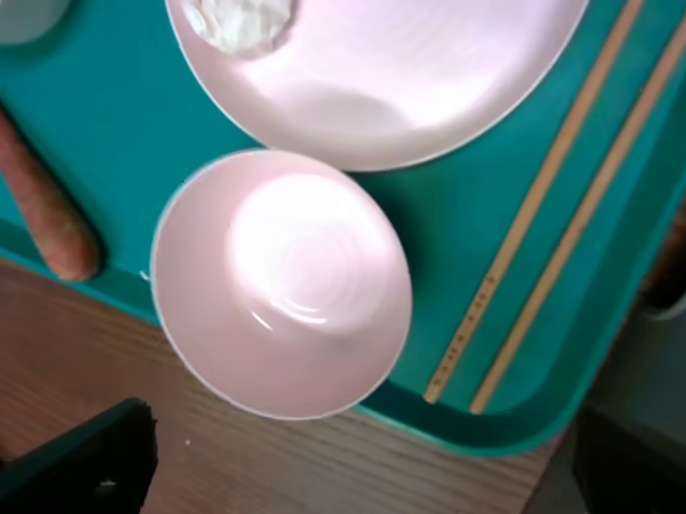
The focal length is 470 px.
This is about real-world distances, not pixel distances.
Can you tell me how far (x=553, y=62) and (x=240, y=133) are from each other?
0.148 metres

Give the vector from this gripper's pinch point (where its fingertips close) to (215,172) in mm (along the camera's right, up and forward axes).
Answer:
(-58, 70, 102)

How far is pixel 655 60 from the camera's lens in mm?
181

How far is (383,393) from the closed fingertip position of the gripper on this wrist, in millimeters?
148

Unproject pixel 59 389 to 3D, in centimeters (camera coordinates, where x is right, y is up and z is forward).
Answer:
(-18.6, -8.7, 31.2)

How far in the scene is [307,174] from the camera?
0.204 meters

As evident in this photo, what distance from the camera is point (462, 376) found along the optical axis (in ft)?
0.748

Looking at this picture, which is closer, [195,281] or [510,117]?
[510,117]

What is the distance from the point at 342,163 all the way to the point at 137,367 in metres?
0.186

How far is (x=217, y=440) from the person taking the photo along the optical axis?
283 millimetres

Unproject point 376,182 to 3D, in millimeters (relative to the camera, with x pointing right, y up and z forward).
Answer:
(16, 36, 223)

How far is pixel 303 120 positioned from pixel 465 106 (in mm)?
75

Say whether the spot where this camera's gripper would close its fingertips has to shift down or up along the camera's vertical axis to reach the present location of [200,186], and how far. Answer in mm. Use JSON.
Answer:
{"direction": "up", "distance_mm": 65}

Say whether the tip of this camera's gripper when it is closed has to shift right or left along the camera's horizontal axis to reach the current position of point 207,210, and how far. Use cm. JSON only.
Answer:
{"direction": "left", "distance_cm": 6.6}

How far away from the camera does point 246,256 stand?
9.86 inches

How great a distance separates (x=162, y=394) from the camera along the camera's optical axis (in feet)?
0.947

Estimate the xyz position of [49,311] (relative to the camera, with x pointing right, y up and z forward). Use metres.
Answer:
(-0.186, -0.035, 0.302)

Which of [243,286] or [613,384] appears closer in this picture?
[613,384]

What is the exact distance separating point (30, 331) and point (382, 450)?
0.239 metres

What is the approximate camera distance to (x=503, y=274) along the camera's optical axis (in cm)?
21.2

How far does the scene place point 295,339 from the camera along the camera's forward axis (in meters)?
0.249

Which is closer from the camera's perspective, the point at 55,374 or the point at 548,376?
the point at 548,376

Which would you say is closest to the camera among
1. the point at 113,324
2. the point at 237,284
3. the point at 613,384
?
the point at 613,384

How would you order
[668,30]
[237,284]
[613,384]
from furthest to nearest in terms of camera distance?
[237,284]
[613,384]
[668,30]

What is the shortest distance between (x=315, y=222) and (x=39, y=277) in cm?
19.1

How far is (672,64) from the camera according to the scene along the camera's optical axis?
17.7 cm

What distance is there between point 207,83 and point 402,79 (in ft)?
0.292
